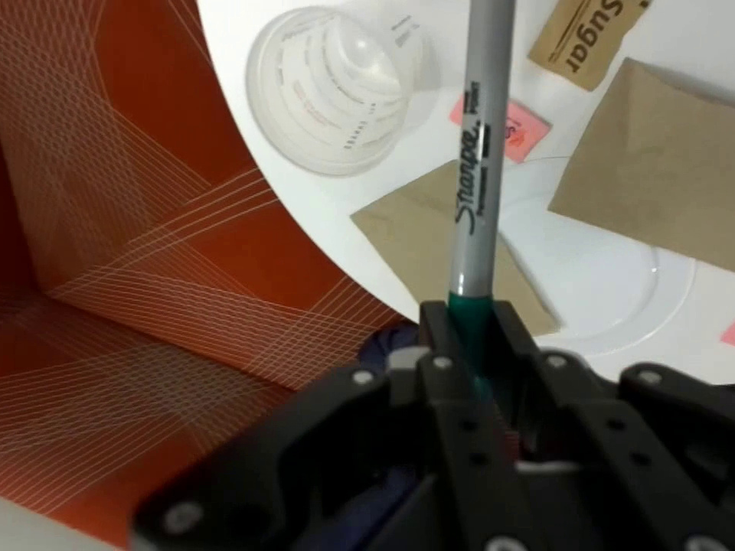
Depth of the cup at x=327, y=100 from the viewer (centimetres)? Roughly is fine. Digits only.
37
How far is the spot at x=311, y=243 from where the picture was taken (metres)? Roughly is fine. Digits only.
0.84
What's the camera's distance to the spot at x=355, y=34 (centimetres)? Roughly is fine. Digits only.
37
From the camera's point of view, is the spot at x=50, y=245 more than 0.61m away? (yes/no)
Yes.
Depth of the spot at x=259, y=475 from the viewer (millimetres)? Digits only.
91
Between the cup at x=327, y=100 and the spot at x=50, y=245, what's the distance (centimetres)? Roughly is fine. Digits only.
89
